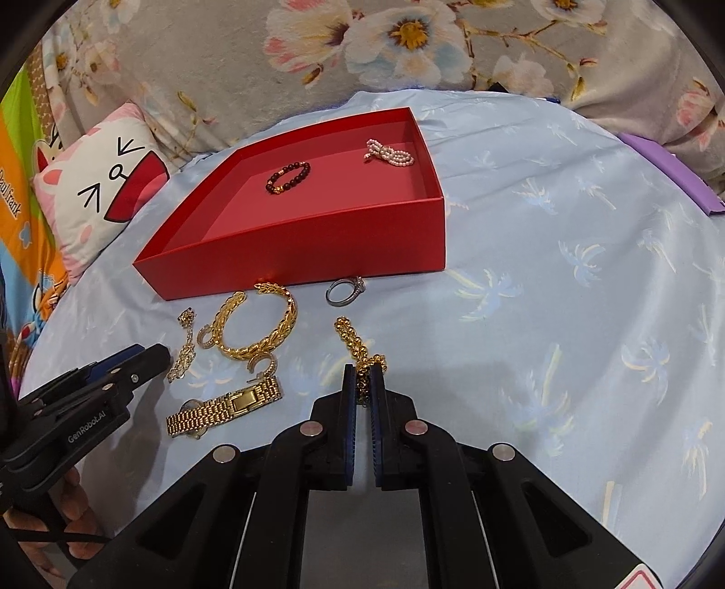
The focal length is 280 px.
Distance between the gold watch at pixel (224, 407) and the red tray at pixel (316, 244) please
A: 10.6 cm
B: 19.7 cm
A
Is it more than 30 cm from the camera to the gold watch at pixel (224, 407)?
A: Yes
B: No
B
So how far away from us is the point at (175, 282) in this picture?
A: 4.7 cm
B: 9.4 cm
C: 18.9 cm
C
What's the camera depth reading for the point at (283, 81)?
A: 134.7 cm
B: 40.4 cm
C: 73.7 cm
B
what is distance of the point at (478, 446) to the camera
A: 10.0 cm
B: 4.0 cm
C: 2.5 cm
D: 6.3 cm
A
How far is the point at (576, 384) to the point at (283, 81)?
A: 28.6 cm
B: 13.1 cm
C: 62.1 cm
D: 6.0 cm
C
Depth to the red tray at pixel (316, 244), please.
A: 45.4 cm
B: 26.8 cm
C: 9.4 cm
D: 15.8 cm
D
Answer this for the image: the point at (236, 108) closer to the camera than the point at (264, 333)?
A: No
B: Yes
A
